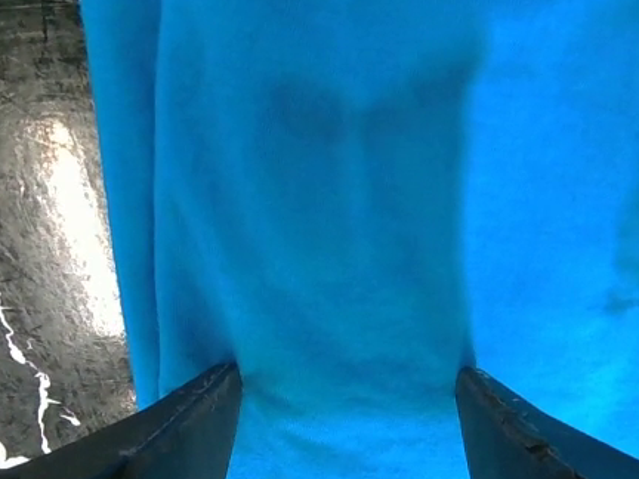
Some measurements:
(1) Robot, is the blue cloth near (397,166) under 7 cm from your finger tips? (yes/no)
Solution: Yes
